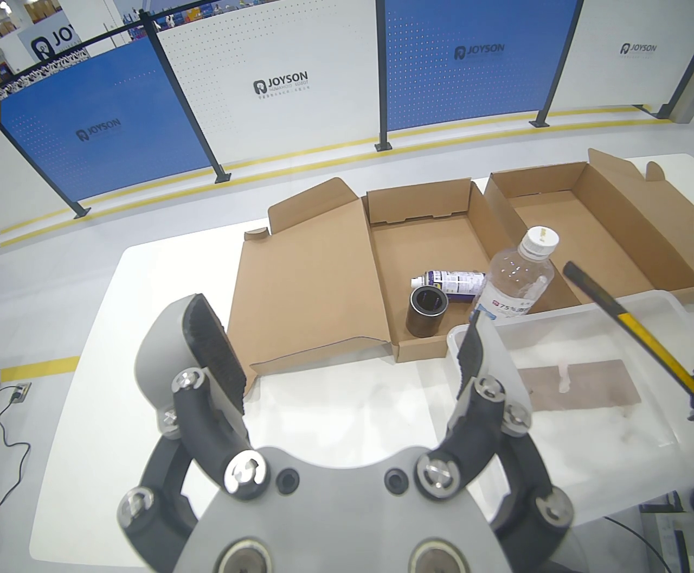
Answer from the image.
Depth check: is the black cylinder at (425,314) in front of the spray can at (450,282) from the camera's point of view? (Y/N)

Y

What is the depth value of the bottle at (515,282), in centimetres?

28 centimetres

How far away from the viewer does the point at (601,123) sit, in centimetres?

212 centimetres

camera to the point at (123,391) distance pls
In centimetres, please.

41 centimetres

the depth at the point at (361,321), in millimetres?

365 millimetres

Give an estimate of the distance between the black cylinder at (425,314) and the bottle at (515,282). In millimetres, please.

109 millimetres

